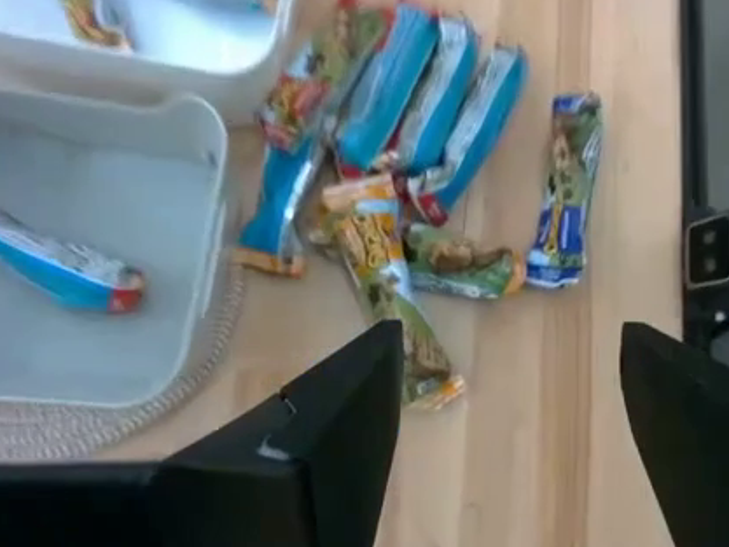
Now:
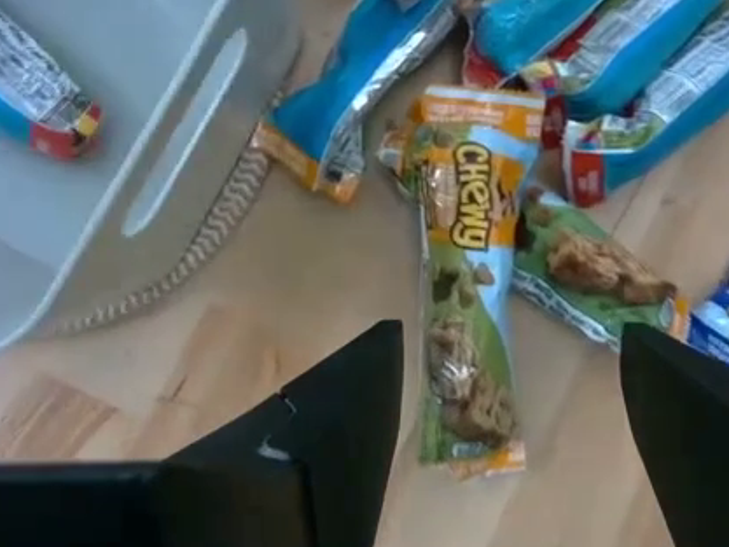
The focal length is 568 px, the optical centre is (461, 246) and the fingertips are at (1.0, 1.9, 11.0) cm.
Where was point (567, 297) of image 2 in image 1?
[450, 278]
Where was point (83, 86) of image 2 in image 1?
[125, 262]
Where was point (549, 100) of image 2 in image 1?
[393, 173]
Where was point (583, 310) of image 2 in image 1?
[461, 281]
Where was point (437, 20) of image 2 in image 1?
[314, 153]
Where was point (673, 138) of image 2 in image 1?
[469, 168]
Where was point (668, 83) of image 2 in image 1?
[455, 140]
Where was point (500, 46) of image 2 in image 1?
[356, 155]
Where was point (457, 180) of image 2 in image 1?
[359, 234]
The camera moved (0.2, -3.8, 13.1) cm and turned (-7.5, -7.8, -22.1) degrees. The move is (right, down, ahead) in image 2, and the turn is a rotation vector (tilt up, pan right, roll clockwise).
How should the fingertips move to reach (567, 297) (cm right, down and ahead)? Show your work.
Same point in image 1: (450, 278)
Lens distortion: small
With the camera's turn undone = (450, 278) rotated by (7.5, 7.8, 22.1) degrees = (529, 214)
Parallax in y = 214 − 297 = -83 px
Pixels from centre = 214 − 246 = -32 px
Depth = (focal length × move down − pixels from centre × move ahead) ÷ parallax = (568 × (-3.8) − (-32) × 13.1) ÷ (-83) = (-2158.4 − (-419.2)) ÷ (-83) = -1739.2 ÷ (-83) = 21.0 cm
Right of the camera = (x − centre x) × depth ÷ focal length = (567 − 461) × 21.0 ÷ 568 = 3.9 cm
Down from the camera = (y − centre y) × depth ÷ focal length = (297 − 246) × 21.0 ÷ 568 = 1.9 cm
From the fingertips = (right, down, depth) − fingertips = (3.9, 1.9, 21.0) − (1.0, 1.9, 11.0) = (2.9, 0.0, 10.0) cm
Would the fingertips close on that exact spot? no
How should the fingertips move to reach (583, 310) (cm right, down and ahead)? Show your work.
Same point in image 1: (461, 281)
Lens distortion: small
With the camera's turn undone = (461, 281) rotated by (7.5, 7.8, 22.1) degrees = (538, 221)
Parallax in y = 221 − 310 = -89 px
Pixels from centre = 221 − 246 = -25 px
Depth = (focal length × move down − pixels from centre × move ahead) ÷ parallax = (568 × (-3.8) − (-25) × 13.1) ÷ (-89) = (-2158.4 − (-327.5)) ÷ (-89) = -1830.9 ÷ (-89) = 20.6 cm
Right of the camera = (x − centre x) × depth ÷ focal length = (583 − 461) × 20.6 ÷ 568 = 4.4 cm
Down from the camera = (y − centre y) × depth ÷ focal length = (310 − 246) × 20.6 ÷ 568 = 2.3 cm
From the fingertips = (right, down, depth) − fingertips = (4.4, 2.3, 20.6) − (1.0, 1.9, 11.0) = (3.4, 0.4, 9.6) cm
Would the fingertips close on that exact spot? no
